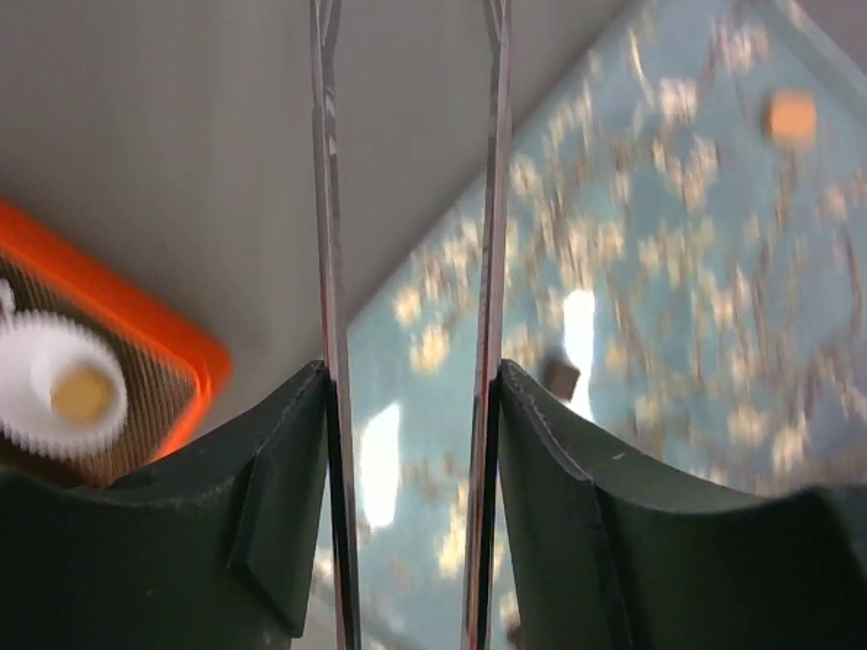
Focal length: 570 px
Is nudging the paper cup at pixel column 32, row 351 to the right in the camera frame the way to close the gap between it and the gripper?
yes
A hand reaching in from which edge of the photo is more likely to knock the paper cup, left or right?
left
